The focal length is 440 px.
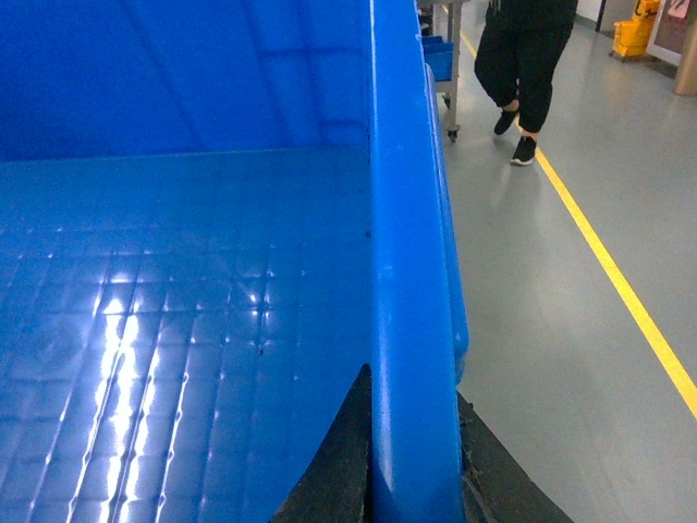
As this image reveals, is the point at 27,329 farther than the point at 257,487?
Yes

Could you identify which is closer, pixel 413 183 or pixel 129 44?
pixel 413 183

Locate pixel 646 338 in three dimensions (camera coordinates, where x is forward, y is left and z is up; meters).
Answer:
(1.296, -0.868, -0.198)

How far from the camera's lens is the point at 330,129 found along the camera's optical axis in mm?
308

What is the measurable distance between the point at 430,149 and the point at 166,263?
0.766ft

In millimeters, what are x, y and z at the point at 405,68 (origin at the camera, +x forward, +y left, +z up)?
(124, -14, 58)

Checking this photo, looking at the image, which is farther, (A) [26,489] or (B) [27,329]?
(B) [27,329]

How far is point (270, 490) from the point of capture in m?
0.22

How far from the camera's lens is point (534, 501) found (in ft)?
0.20

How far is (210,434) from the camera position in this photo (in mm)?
233

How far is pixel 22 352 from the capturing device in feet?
0.87

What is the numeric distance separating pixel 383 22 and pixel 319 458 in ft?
0.43

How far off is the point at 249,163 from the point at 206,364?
0.493 ft

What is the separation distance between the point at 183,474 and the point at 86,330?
4.46 inches

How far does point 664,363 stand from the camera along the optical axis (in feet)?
4.04

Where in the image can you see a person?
[523, 76]

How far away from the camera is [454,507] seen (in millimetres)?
69

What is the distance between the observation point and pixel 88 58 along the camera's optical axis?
261 mm
